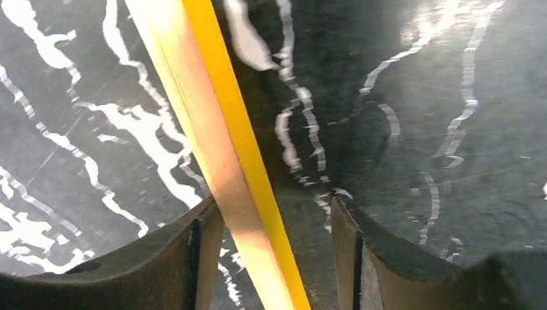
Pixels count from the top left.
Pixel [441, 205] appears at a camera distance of 14 cm.
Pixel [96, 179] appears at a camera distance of 16 cm.
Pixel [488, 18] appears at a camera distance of 10 cm.
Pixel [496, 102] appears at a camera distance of 12 cm.
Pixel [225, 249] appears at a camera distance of 18 cm.
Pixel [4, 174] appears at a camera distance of 17 cm.
